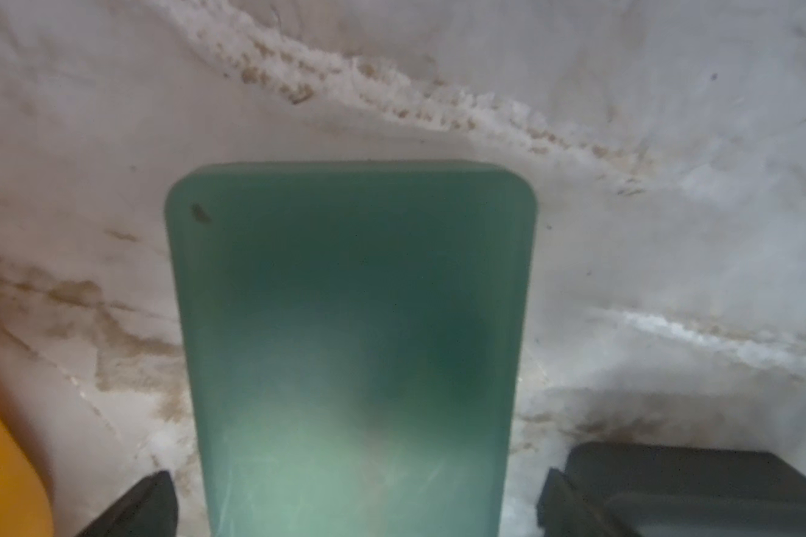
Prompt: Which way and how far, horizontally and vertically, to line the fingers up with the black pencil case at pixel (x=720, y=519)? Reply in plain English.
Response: 87 mm to the right and 9 mm down to line up with the black pencil case at pixel (x=720, y=519).

